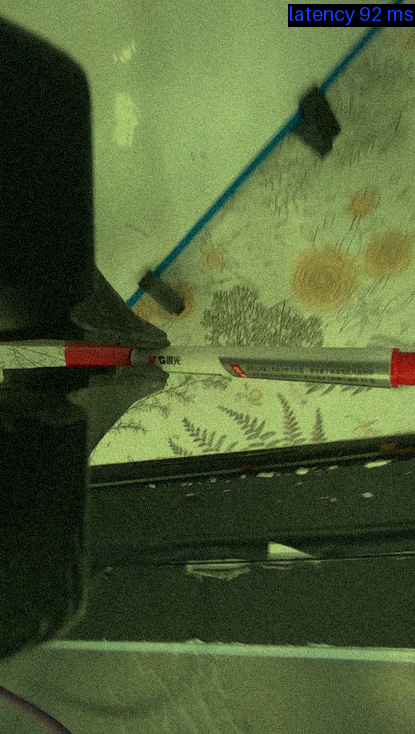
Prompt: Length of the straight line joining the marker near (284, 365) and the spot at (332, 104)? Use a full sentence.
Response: The direct distance between the marker near (284, 365) and the spot at (332, 104) works out to 23.1 centimeters.

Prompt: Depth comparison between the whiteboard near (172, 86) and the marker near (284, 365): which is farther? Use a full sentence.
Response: Comparing the whiteboard near (172, 86) with the marker near (284, 365), the object at greater depth is the whiteboard.

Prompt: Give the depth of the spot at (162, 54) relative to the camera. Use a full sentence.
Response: From the viewpoint of this photo, the spot at (162, 54) is 18.8 centimeters away.

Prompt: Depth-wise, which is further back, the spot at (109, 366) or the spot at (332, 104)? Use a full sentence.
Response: Depth comparison of the spot at (109, 366) and the spot at (332, 104): the farther is the spot at (332, 104).

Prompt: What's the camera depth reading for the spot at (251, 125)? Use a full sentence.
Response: The spot at (251, 125) is at a depth of 22.1 centimeters.

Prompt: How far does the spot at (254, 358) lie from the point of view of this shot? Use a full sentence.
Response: Judging by eye, the spot at (254, 358) is 11.6 centimeters from the camera.

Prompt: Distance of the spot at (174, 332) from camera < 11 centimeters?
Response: no

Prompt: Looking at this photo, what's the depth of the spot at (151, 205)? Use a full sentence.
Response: From the lens, the spot at (151, 205) is about 22.8 centimeters away.

